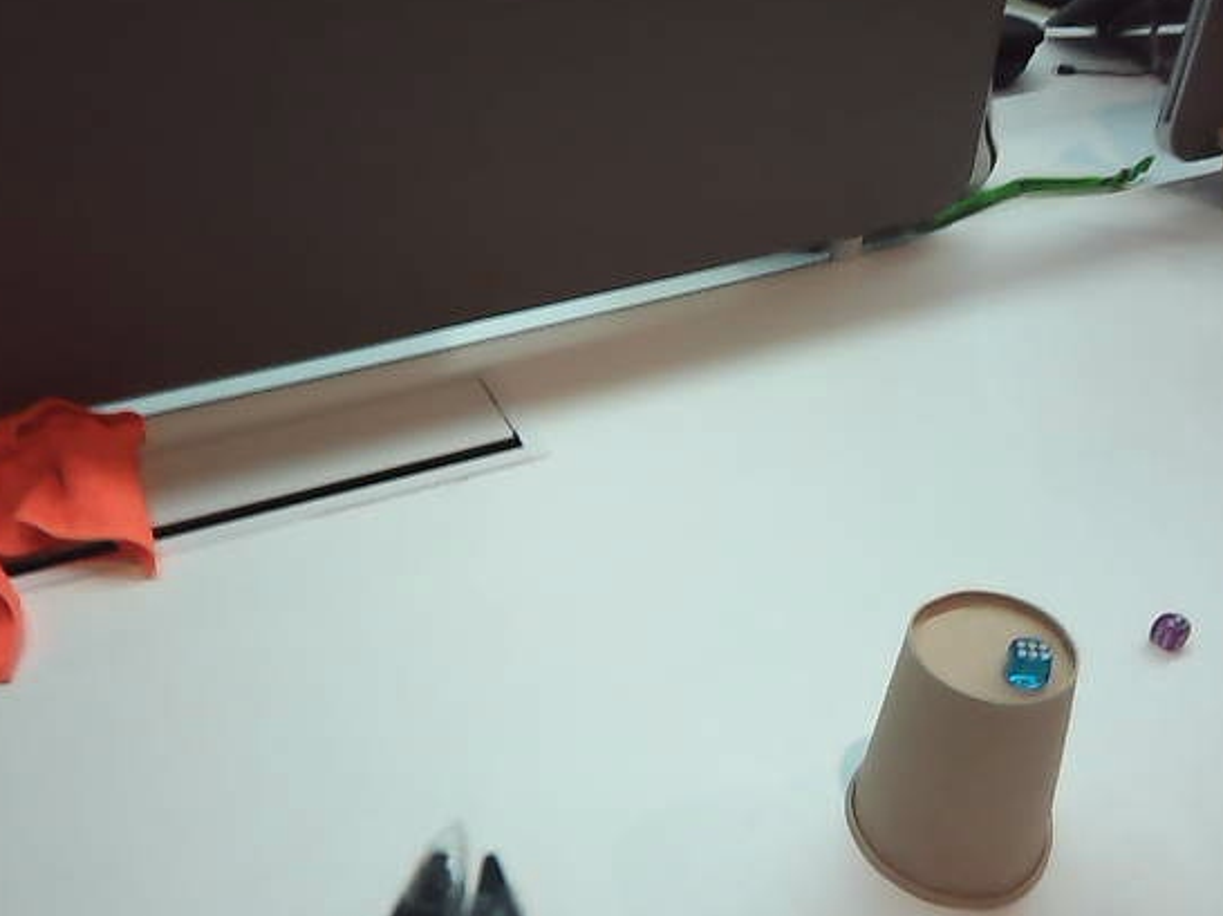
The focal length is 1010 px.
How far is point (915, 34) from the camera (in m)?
0.69
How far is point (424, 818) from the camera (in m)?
0.41
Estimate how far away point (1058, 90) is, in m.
1.09
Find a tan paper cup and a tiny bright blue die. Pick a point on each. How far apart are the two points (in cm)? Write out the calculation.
Tan paper cup: pixel (950, 793), depth ≈ 34.2 cm
Tiny bright blue die: pixel (1029, 655), depth ≈ 32.6 cm
Gap in the image plane ≈ 5.3 cm
Depth gap = 34.2 - 32.6 = 1.6 cm
Total distance = √(gap in the image plane² + depth gap²) = √(5.3² + 1.6²) = 5.5 cm
